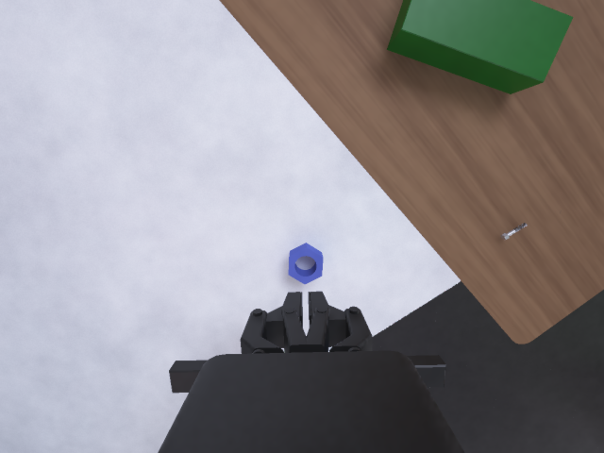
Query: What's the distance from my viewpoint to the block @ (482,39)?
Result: Roughly 151 mm
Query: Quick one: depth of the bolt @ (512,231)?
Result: Roughly 199 mm
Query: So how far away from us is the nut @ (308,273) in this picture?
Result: Roughly 200 mm
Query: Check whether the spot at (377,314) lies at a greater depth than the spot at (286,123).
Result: Yes
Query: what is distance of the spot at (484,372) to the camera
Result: Roughly 1263 mm
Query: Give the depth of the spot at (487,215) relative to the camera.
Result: Roughly 200 mm
